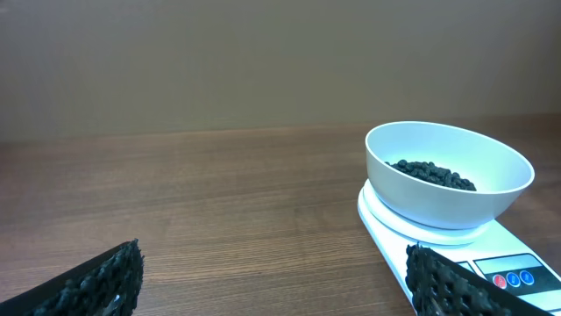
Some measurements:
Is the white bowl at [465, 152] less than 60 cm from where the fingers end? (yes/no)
yes

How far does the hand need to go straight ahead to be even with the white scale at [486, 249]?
It's 15.3 cm.

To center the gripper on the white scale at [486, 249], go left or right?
The white scale at [486, 249]? right.

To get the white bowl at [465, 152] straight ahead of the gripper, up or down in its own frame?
For pointing at the white bowl at [465, 152], the required vertical shift in the gripper's frame is down.

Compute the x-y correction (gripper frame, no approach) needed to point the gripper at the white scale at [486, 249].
Go 21.5 cm to the right and 14.3 cm down.

